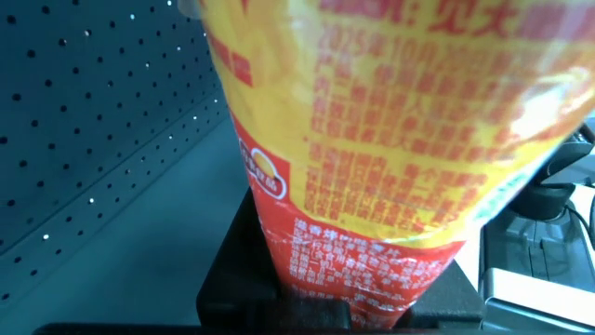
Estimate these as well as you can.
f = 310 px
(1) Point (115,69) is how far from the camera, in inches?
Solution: Around 11.6 inches
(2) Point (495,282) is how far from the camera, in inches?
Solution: Around 17.8 inches
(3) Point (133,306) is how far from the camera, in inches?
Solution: Around 11.5 inches
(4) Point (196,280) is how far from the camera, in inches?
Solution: Around 12.4 inches
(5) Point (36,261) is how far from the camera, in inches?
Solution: Around 11.1 inches
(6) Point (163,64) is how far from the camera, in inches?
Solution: Around 13.7 inches
